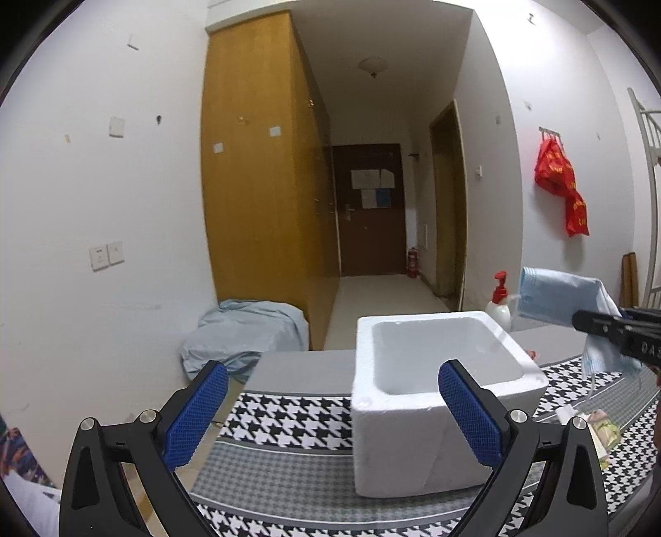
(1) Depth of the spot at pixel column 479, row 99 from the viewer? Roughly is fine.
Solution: Somewhere near 48 in.
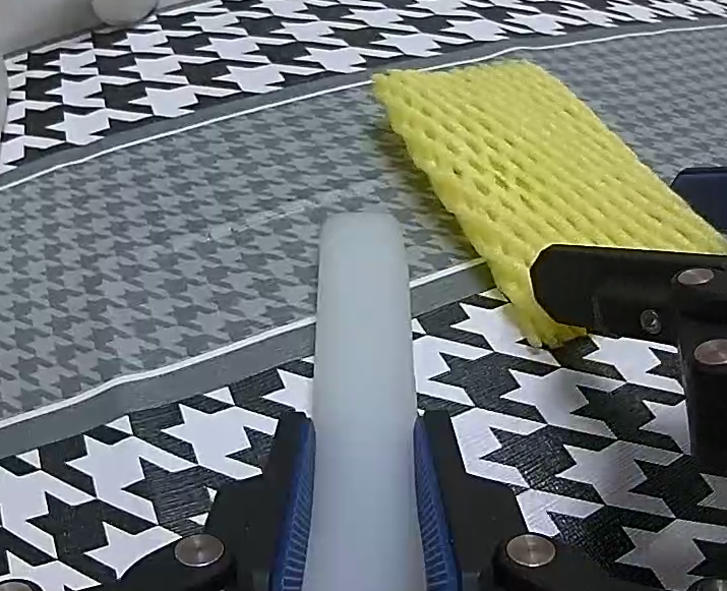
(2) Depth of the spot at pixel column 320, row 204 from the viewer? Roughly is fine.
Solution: Somewhere near 7 in.
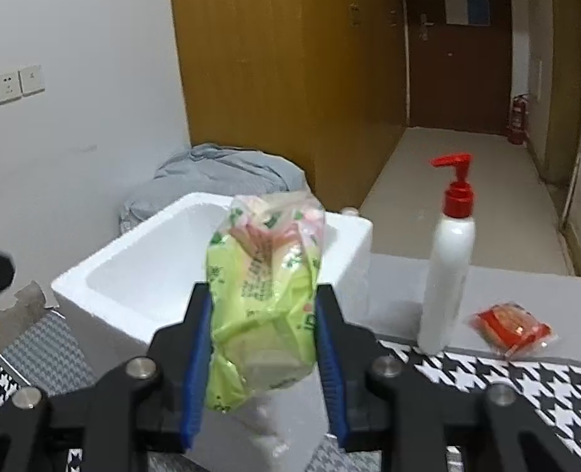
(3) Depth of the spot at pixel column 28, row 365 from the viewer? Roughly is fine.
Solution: Somewhere near 14 in.
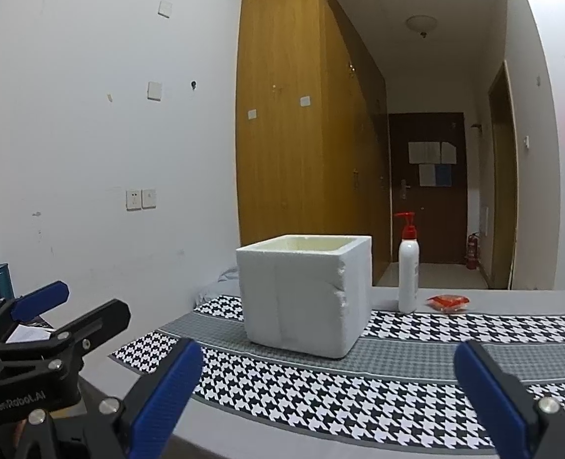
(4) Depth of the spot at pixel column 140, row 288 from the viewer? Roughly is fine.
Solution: Somewhere near 51 in.
